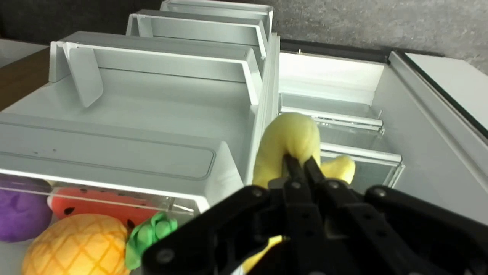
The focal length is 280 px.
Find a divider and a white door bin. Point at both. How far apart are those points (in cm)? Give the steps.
Divider: at (81, 75), depth ≈ 59.6 cm
White door bin: at (167, 65), depth ≈ 64.2 cm
Offset in the image plane ≈ 17.5 cm
Depth offset = 64.2 − 59.6 = 4.6 cm
Total distance = √(offset in the image plane² + depth offset²) = √(17.5² + 4.6²) = 18.1 cm
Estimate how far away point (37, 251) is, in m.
0.27
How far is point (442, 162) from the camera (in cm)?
76.1
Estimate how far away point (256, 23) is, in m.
0.84
